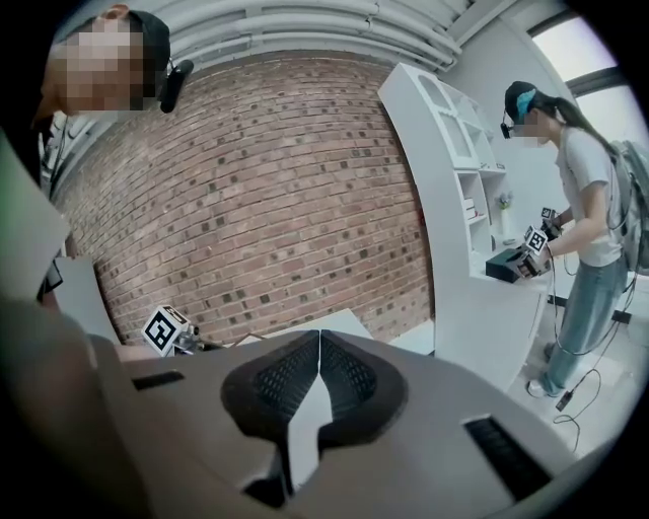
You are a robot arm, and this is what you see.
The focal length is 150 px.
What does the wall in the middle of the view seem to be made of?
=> It seems to be made of reddish-brown bricks.
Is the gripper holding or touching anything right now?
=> Nothing that I can see
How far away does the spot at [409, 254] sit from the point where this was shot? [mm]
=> 842
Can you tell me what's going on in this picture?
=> A wide-angle view from a gripper shows a room with two people wearing caps, one of them standing at a white shelving unit with marker-covered devices in hand.
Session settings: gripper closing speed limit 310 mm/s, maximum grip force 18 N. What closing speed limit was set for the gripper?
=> The gripper closing speed limit is 310 mm/s.
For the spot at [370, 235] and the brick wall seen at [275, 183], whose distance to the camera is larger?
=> spot at [370, 235]
